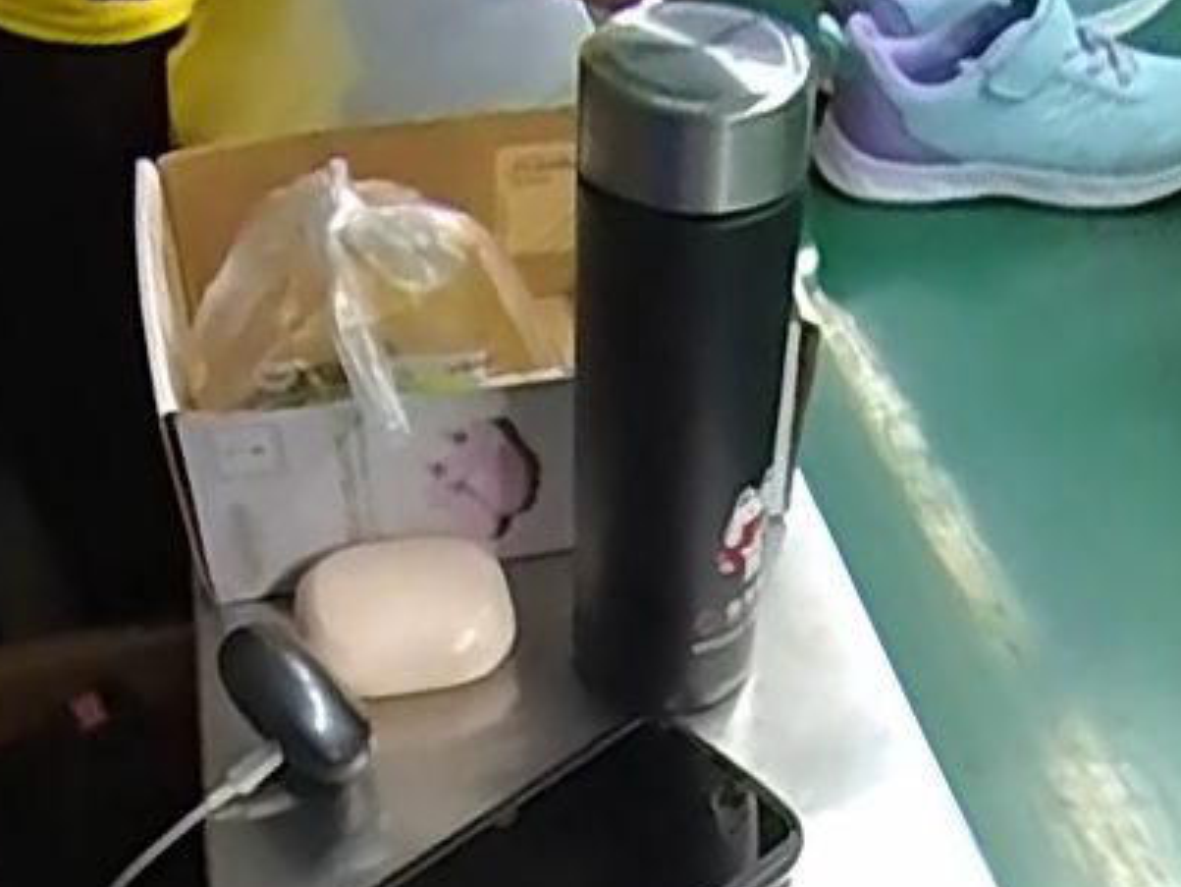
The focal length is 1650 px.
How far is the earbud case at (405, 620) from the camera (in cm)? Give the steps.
Edges: (294, 620), (516, 620)
Real span ≈ 7.8 cm
Apparent span = 516 − 294 = 222 px
Distance = focal length × real span / apparent span = 1650 × 7.8 / 222 = 58.0 cm
